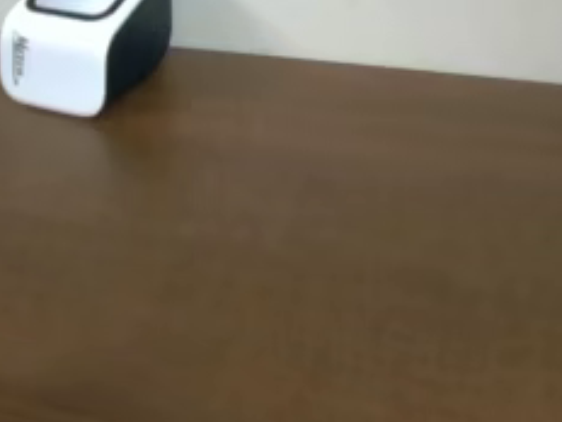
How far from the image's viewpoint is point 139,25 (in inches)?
21.60

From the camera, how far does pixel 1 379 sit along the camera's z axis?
0.339 m

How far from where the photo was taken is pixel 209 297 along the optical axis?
38.7 cm

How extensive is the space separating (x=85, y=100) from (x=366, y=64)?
22.7cm

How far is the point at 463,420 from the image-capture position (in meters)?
0.327

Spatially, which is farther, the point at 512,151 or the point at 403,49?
the point at 403,49

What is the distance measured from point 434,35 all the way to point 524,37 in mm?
66

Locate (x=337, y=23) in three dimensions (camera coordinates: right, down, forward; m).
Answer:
(0.045, -0.149, 0.613)

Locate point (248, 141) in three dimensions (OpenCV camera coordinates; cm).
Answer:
(-2.2, -4.6, 51.8)

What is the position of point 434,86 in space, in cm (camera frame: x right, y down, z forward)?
(11.7, -9.6, 59.6)

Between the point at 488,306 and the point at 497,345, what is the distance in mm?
27

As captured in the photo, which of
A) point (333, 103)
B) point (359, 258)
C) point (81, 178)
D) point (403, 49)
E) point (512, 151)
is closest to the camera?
point (359, 258)

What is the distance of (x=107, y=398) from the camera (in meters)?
0.332

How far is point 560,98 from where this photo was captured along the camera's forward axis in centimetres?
58.2

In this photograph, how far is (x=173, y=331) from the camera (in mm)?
367

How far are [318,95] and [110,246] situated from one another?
0.727 ft

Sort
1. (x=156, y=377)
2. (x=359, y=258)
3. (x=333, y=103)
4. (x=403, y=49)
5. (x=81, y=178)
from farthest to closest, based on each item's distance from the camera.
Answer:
(x=403, y=49)
(x=333, y=103)
(x=81, y=178)
(x=359, y=258)
(x=156, y=377)

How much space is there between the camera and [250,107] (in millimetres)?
559

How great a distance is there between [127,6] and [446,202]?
0.253 m

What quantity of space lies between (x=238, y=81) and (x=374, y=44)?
11.3 centimetres

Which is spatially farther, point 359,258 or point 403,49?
point 403,49

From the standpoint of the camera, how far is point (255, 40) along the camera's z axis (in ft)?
2.083
